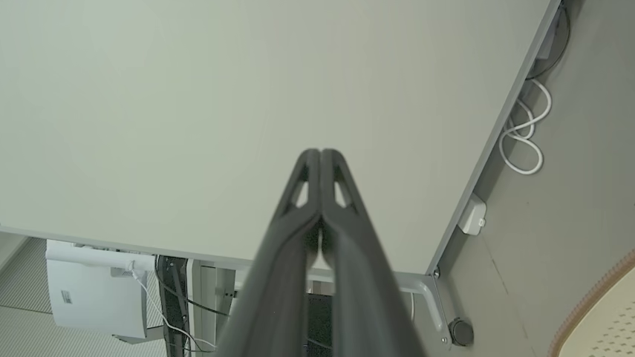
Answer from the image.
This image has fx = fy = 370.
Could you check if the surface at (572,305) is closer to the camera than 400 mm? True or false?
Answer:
false
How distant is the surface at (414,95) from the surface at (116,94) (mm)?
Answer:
Roughly 614 mm in a straight line.
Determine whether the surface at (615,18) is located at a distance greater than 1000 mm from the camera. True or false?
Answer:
false
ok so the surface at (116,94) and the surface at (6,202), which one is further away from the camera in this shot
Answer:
The surface at (6,202) is farther.
